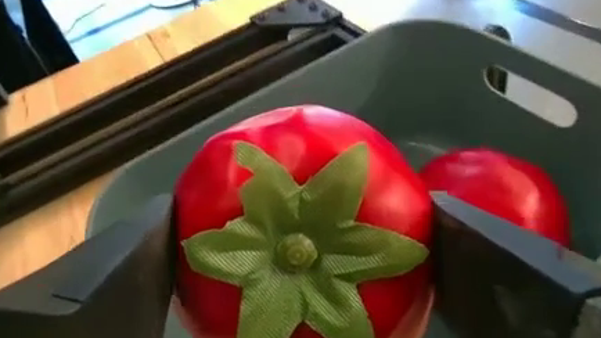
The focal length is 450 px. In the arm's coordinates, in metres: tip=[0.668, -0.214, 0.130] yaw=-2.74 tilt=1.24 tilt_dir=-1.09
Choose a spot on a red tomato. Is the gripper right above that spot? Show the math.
Red tomato: at (299, 230)
Where the gripper would land: (310, 212)
Gap right in the image ≈ -0.002 m
Gap up in the image ≈ -0.017 m
Image right, in the arm's axes = (cos(yaw), sin(yaw)) = (cos(-2.74), sin(-2.74)) = (-0.920, -0.391)
Image up, in the arm's axes = (-sin(yaw), cos(yaw)) = (0.391, -0.920)
Move = gap right × image right + gap up × image up = -0.002 × (-0.920, -0.391) + (-0.017) × (0.391, -0.920) = (-0.005, 0.016) m
Target = tip + move = (0.668, -0.214) + (-0.005, 0.016) = (0.663, -0.198) m
Distance to move = √((-0.005)² + 0.016²) = 0.017 m
Lined up (within 0.02 m)? 0.017 < 0.02, so yes
